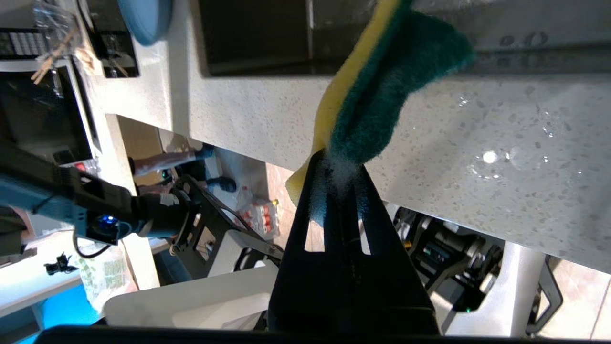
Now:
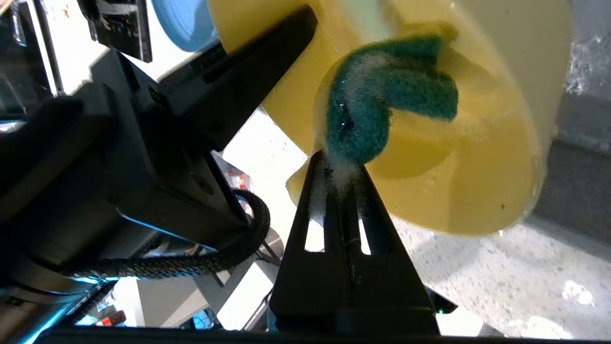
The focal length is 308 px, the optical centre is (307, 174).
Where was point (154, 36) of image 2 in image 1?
[136, 51]
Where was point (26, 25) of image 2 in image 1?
[65, 83]
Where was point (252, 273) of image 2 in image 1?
[226, 242]
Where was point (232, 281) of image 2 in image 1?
[212, 256]
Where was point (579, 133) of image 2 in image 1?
[479, 39]
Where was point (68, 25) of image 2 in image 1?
[92, 74]
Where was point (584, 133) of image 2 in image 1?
[482, 38]
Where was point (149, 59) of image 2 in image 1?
[137, 74]
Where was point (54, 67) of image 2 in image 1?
[88, 116]
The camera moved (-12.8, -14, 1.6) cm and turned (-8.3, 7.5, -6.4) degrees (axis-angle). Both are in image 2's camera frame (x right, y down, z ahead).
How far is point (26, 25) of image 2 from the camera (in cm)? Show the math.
In image 1: (65, 83)
Lens distortion: small
With the camera's turn undone = (65, 83) rotated by (8.3, -7.5, 6.4) degrees = (-11, -19)
Disparity in y = -19 - 25 = -44 px
Pixels from centre = -19 - 174 = -193 px
Depth = (focal length * move down - pixels from centre * move ahead) / disparity = (308 * (-14) - (-193) * 1.6) / (-44) = (-4312 - (-308.8)) / (-44) = -4003.2 / (-44) = 91.0 cm
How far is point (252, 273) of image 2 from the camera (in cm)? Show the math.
In image 1: (226, 242)
Lens distortion: small
With the camera's turn undone = (226, 242) rotated by (8.3, -7.5, 6.4) degrees = (178, 186)
Disparity in y = 186 - 273 = -87 px
Pixels from centre = 186 - 174 = 12 px
Depth = (focal length * move down - pixels from centre * move ahead) / disparity = (308 * (-14) - 12 * 1.6) / (-87) = (-4312 - 19.2) / (-87) = -4331.2 / (-87) = 49.8 cm
